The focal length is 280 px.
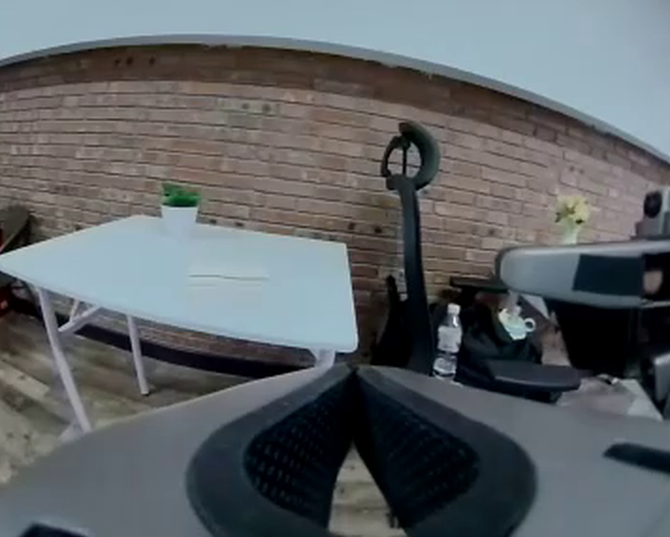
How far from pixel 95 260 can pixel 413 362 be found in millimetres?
803

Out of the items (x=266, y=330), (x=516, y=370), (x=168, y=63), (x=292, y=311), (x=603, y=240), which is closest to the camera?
(x=266, y=330)

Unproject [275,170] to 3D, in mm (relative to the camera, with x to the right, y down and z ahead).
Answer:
(-235, -378, 1056)

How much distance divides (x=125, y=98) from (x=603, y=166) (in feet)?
7.57

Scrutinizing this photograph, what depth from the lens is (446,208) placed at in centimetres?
111.2

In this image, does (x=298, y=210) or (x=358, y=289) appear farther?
(x=358, y=289)

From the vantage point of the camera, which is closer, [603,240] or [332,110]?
[332,110]

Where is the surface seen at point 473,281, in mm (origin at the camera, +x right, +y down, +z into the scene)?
(567, 65, 1104)

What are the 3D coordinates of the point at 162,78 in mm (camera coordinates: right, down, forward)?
(-728, -754, 918)

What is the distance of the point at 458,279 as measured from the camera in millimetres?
1116

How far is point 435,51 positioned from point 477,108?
31.6cm

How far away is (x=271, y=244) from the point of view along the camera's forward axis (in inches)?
34.68

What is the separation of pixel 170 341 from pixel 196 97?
114.4 centimetres

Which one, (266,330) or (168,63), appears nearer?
(266,330)

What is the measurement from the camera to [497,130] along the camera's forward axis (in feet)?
3.29

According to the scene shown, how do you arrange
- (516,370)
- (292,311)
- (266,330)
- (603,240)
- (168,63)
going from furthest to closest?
1. (603,240)
2. (168,63)
3. (516,370)
4. (292,311)
5. (266,330)

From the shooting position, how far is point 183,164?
1.04 m

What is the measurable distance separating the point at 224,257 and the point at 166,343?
94.3cm

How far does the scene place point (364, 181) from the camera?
3.527 feet

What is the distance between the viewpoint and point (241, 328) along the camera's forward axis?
0.43m

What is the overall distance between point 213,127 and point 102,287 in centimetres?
80.5

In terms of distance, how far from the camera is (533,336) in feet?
2.38

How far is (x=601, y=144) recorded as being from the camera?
3.306 ft
